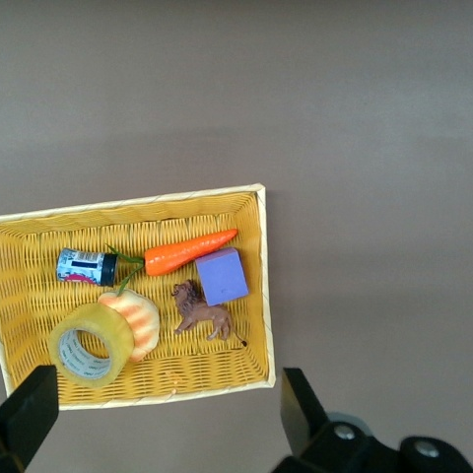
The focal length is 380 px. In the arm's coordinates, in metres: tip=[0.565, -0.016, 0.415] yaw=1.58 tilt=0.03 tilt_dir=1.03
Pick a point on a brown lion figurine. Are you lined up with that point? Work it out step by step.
Brown lion figurine: at (194, 310)
Spot straight below the gripper: (182, 245)
Gap right in the picture ≈ 0.016 m
Gap up in the picture ≈ -0.096 m
Picture right, in the arm's axes = (cos(yaw), sin(yaw)) = (cos(1.58), sin(1.58)) = (-0.009, 1.000)
Picture up, in the arm's axes = (-sin(yaw), cos(yaw)) = (-1.000, -0.009)
Move = gap right × picture right + gap up × picture up = 0.016 × (-0.009, 1.000) + (-0.096) × (-1.000, -0.009) = (0.096, 0.017) m
New position = tip + move = (0.565, -0.016) + (0.096, 0.017) = (0.661, 0.001) m
Distance to move = √(0.096² + 0.017²) = 0.097 m
Lined up (within 0.02 m)? 0.097 ≥ 0.02, so no
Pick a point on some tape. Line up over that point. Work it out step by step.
Tape: at (83, 369)
Spot straight below the gripper: (182, 245)
Gap right in the picture ≈ -0.147 m
Gap up in the picture ≈ -0.177 m
Picture right, in the arm's axes = (cos(yaw), sin(yaw)) = (cos(1.58), sin(1.58)) = (-0.009, 1.000)
Picture up, in the arm's axes = (-sin(yaw), cos(yaw)) = (-1.000, -0.009)
Move = gap right × picture right + gap up × picture up = -0.147 × (-0.009, 1.000) + (-0.177) × (-1.000, -0.009) = (0.178, -0.145) m
New position = tip + move = (0.565, -0.016) + (0.178, -0.145) = (0.743, -0.161) m
Distance to move = √(0.178² + (-0.145)²) = 0.230 m
Lined up to begin with (within 0.02 m)? 0.230 ≥ 0.02, so no
